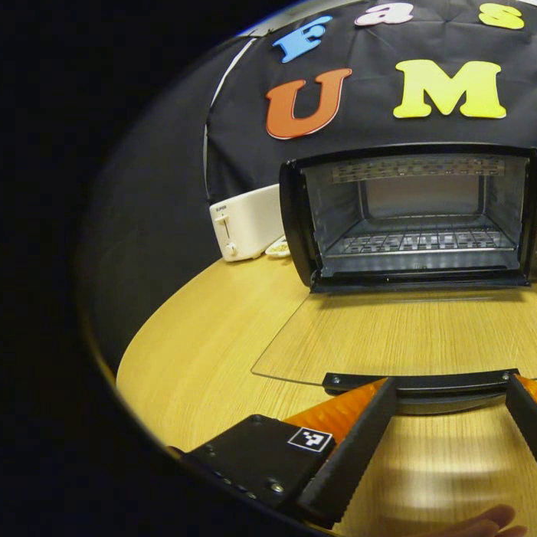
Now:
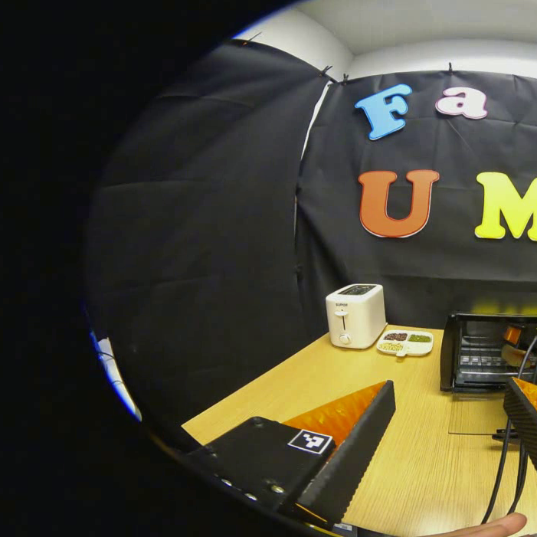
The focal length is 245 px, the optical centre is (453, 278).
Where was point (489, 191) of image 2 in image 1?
[411, 75]
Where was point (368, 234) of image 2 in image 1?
[274, 140]
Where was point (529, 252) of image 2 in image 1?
[464, 128]
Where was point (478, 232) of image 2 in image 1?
[397, 112]
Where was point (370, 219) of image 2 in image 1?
[276, 126]
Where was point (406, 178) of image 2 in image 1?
[315, 80]
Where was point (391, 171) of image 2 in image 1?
[299, 80]
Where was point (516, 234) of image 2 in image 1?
[445, 110]
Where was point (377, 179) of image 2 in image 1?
[284, 90]
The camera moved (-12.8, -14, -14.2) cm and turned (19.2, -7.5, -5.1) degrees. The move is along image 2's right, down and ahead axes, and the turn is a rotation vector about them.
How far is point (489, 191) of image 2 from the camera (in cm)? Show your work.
Same point in image 1: (411, 75)
Lens distortion: too large to triangulate
Depth by eye ≈ 80.1 cm
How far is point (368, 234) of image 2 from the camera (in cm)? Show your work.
Same point in image 1: (274, 140)
Lens distortion: too large to triangulate
Depth by eye ≈ 82.5 cm
